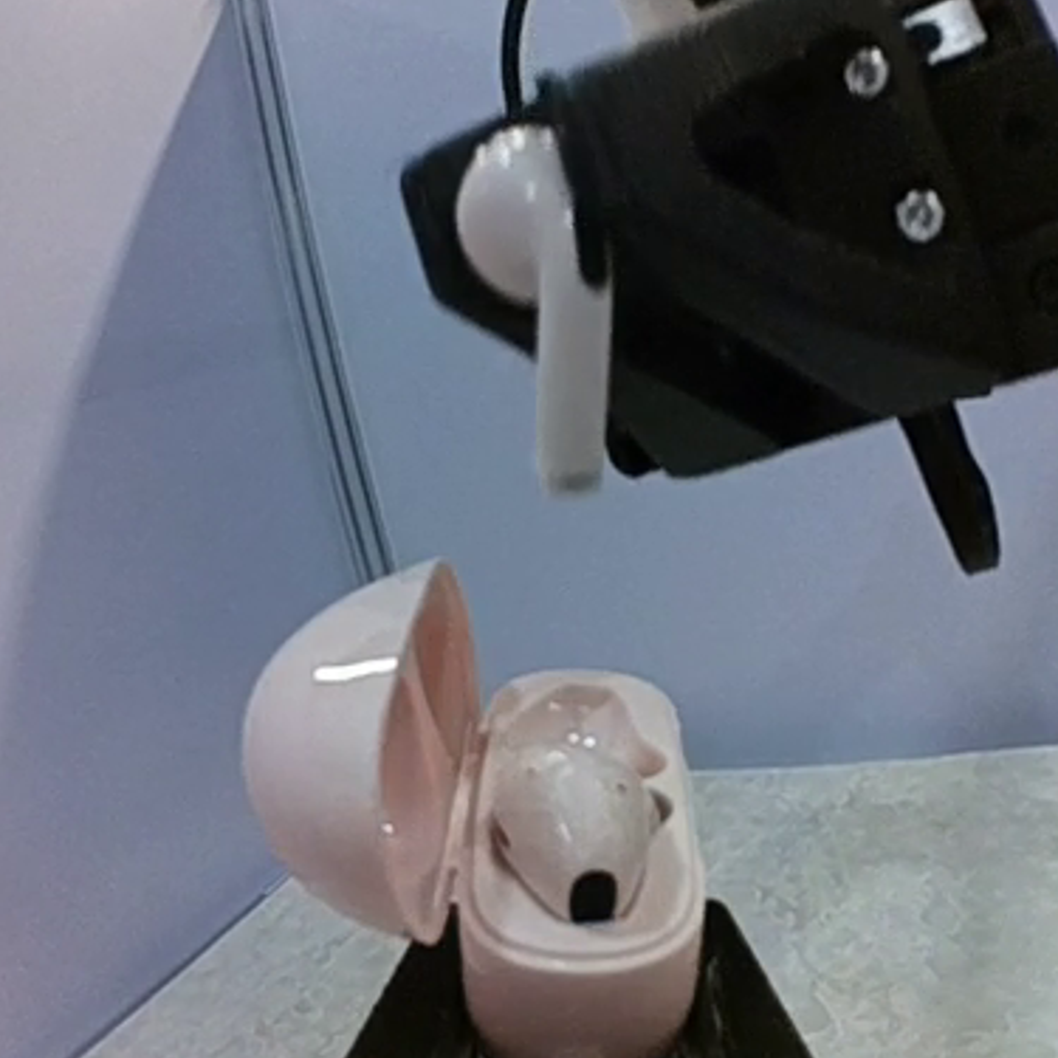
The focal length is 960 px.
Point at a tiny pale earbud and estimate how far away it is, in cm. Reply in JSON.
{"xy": [576, 816], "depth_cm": 7.1}
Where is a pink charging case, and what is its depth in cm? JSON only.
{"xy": [371, 746], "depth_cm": 6.9}
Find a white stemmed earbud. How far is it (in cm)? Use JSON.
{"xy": [514, 207], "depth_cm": 8.1}
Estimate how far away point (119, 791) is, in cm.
70.4
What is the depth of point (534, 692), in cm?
8.8
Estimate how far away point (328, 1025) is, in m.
0.595
